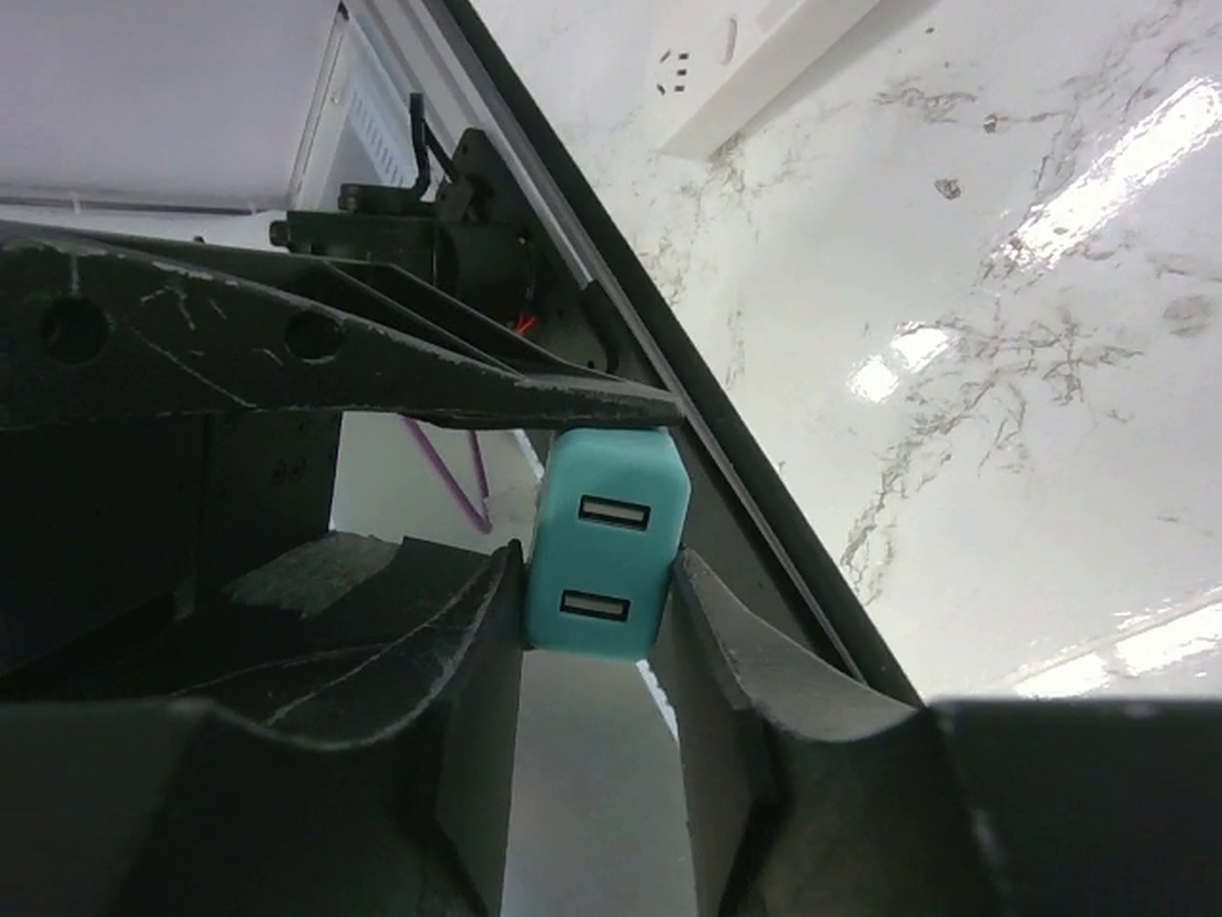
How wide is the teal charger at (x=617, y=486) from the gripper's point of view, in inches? About 1.0 in
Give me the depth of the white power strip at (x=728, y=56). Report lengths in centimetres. About 29.9 cm
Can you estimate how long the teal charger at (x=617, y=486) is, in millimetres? About 42 mm
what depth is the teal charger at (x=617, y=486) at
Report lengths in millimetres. About 133 mm
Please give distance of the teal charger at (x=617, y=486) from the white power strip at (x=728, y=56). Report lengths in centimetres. About 24.0 cm
